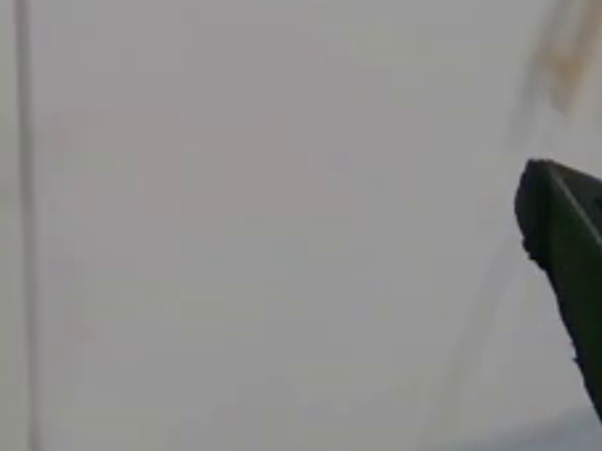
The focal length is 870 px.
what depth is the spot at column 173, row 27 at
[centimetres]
Somewhere near 55.4 cm.
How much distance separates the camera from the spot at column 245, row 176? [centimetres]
About 66.2 cm from the camera.
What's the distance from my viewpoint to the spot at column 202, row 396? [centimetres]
Approximately 79.6 cm.
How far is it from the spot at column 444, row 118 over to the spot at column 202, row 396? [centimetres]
My estimate is 32.4 cm.
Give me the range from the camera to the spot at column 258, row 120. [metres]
0.633 m or so.
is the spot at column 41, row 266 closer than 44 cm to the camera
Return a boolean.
False
